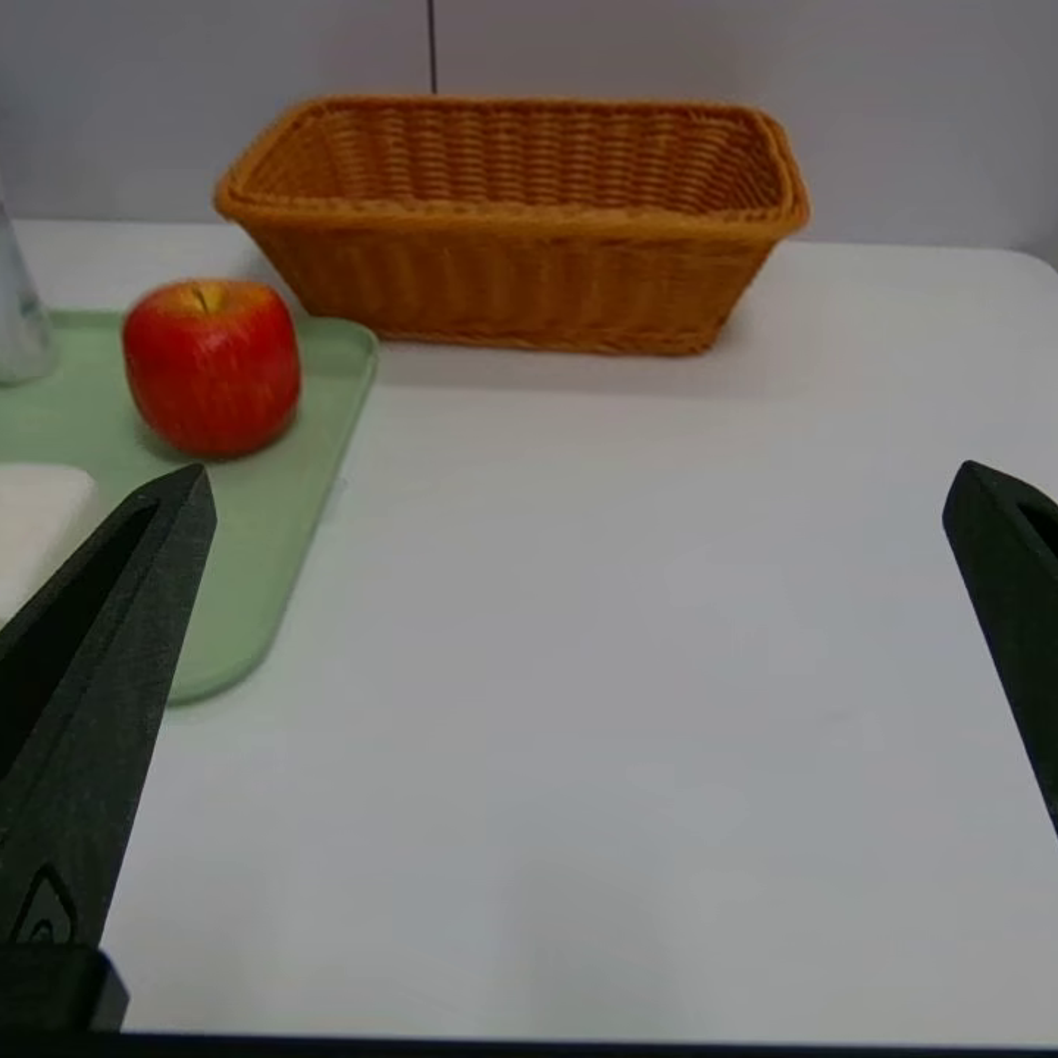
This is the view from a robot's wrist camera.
To drag a cursor across this photo from the soap bar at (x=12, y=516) to the apple, which way would you move the mouse, left or right?
Answer: right
Panning which way, right or left, would be a mistake if you want the soap bar centred in the shot?
Answer: right
Would the test x > width / 2 evaluate to true for the apple?
Answer: no
